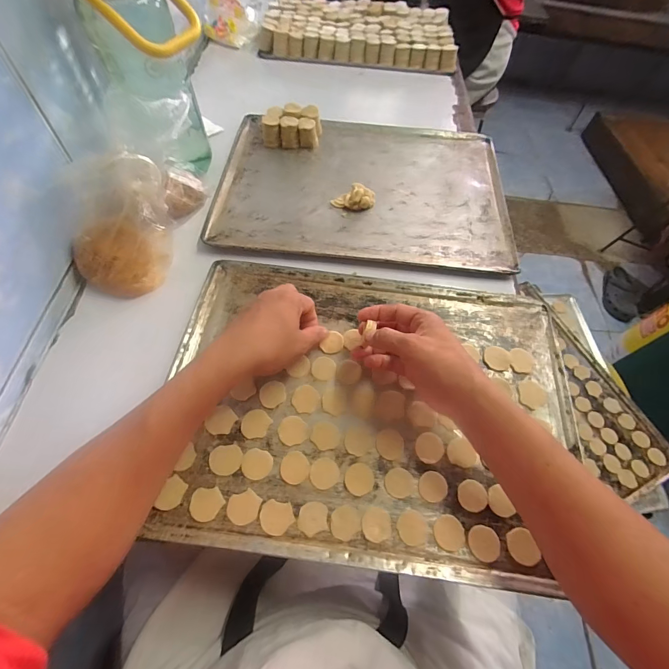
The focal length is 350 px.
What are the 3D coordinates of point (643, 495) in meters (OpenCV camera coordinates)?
(0.545, 0.284, 0.618)

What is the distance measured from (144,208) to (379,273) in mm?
321

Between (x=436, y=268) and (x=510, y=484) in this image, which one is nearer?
(x=510, y=484)

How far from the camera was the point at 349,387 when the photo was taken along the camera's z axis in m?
0.409

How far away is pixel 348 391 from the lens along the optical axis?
1.338 ft

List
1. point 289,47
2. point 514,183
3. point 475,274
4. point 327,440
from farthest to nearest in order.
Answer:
point 514,183 > point 289,47 > point 475,274 > point 327,440

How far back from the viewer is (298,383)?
1.350 ft

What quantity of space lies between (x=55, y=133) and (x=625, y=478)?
1.014 m

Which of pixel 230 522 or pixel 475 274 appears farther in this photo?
pixel 475 274

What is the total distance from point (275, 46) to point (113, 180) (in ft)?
2.010

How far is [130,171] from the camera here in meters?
0.427

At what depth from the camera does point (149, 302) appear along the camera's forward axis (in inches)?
18.59

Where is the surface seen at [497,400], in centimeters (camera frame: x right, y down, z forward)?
(13.9, 5.6, 30.0)

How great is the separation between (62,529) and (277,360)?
198mm

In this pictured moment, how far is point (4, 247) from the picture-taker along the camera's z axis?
36.2 centimetres

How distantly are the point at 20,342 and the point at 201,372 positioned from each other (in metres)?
0.255

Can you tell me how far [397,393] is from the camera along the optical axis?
1.351 ft

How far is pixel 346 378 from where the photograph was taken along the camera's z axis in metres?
0.414

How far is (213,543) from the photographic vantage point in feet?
1.057

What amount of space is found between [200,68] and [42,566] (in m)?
0.935

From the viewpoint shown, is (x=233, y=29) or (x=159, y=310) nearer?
(x=159, y=310)

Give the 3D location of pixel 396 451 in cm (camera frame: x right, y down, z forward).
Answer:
(6.7, 12.7, 37.9)

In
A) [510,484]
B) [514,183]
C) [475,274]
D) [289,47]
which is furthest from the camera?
[514,183]
